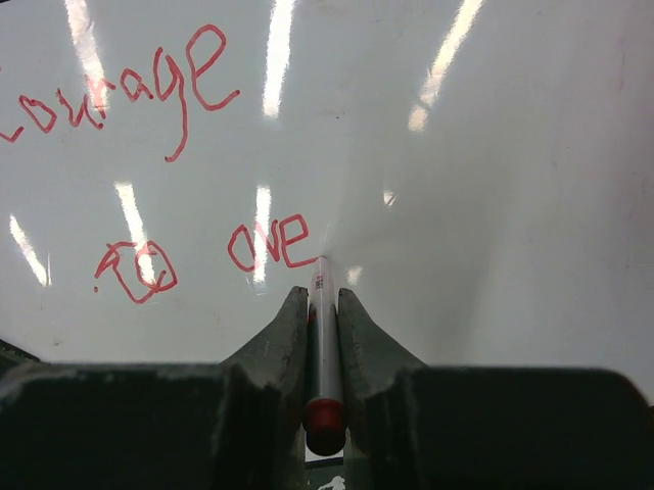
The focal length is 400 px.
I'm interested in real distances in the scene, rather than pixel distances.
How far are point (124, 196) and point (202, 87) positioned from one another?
7.2 centimetres

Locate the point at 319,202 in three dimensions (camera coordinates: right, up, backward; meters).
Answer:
(-0.006, 0.022, -0.191)

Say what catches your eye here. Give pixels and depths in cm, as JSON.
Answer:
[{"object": "marker", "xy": [325, 351], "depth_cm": 10.0}, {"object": "whiteboard", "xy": [491, 153], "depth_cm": 17.8}]

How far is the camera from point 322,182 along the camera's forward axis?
7.40 inches

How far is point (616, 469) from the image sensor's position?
29 millimetres

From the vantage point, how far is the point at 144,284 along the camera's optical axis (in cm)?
22.1

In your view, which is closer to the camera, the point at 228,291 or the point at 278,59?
the point at 278,59

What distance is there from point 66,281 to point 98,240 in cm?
3.4

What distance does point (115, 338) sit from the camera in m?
0.231

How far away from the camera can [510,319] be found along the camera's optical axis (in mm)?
200

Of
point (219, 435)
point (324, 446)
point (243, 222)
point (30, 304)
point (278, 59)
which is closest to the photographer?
point (219, 435)

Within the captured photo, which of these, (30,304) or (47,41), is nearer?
(47,41)

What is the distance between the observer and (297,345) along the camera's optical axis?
93 mm

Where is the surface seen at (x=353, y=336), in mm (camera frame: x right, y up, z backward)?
(5, -21, -97)

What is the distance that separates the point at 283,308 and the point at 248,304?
0.313ft

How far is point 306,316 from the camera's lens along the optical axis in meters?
0.115

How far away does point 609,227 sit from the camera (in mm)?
184

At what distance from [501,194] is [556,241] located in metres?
0.036
